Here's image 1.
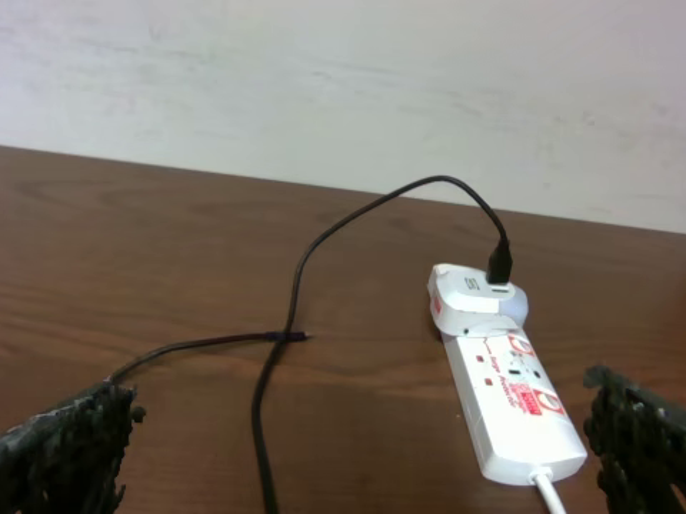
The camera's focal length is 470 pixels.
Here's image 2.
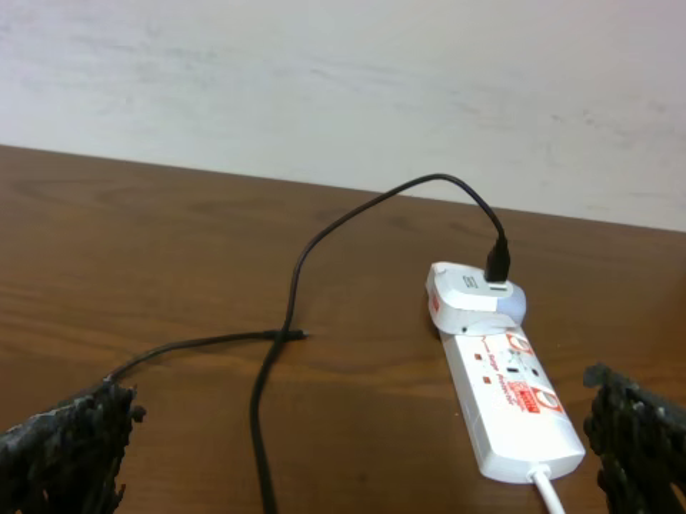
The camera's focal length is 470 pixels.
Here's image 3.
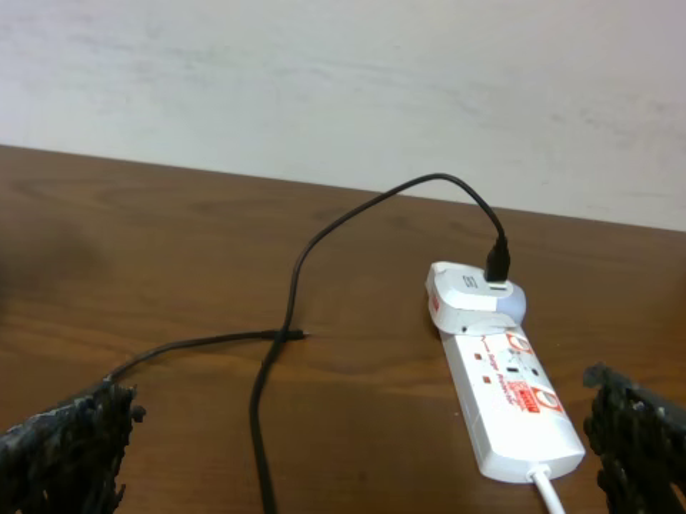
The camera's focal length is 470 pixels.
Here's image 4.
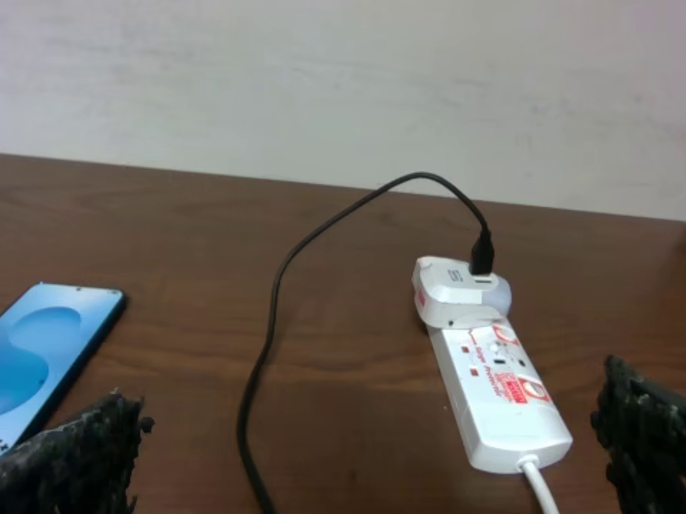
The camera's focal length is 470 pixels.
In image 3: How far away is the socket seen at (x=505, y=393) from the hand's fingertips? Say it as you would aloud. twenty-three centimetres
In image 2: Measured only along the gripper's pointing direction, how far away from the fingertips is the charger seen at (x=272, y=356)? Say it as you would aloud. twenty centimetres
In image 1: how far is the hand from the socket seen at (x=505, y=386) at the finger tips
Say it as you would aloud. twenty-three centimetres
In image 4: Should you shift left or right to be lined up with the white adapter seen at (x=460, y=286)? right
